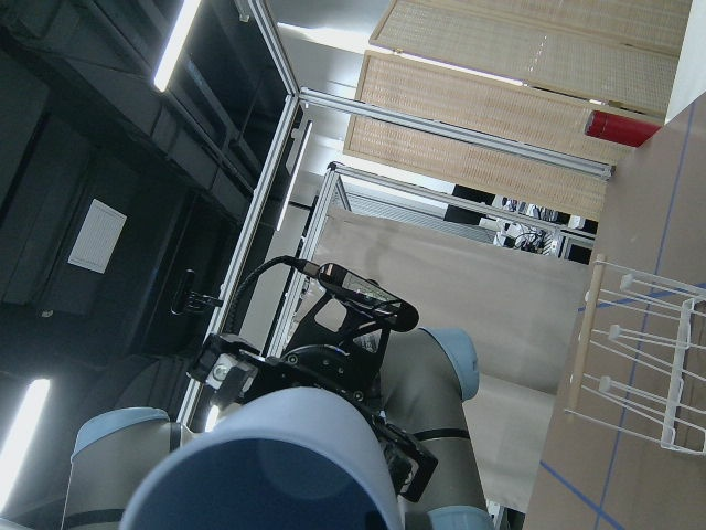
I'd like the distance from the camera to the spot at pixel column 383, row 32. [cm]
It's roughly 195.4 centimeters from the lens.

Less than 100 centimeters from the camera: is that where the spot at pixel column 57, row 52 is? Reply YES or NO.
NO.

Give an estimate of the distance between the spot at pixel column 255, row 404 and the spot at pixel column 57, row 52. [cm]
Roughly 317.2 centimeters in a straight line.

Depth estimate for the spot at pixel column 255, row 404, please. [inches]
It's roughly 6.5 inches from the lens.

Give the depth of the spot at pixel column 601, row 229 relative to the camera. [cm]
Close to 133.7 centimeters.

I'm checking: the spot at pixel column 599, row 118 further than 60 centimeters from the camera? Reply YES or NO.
YES.

